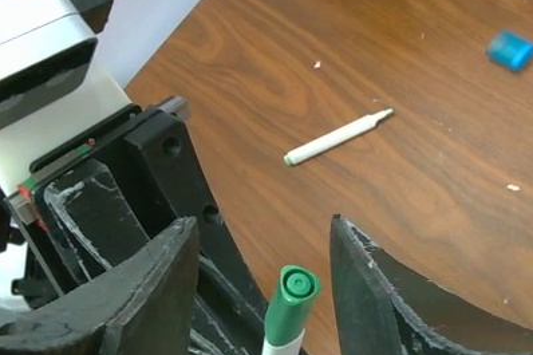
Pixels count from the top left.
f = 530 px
[request] For someone standing across from the camera and looking straight back at it, is the green cap located at column 299, row 287 to the left or right of the blue pen cap located at column 510, row 50?
[reply] Right.
[request] Suppose someone rolled the green cap located at column 299, row 287 directly at the blue pen cap located at column 510, row 50. Would it head toward the right or left of the photo?
[reply] Right.
[request] If two balls were rolled at equal speed straight from the camera, one to the blue pen cap located at column 510, row 50 and one to the green cap located at column 299, row 287, which object would be hit first, the blue pen cap located at column 510, row 50 or the green cap located at column 299, row 287?
[reply] The green cap.
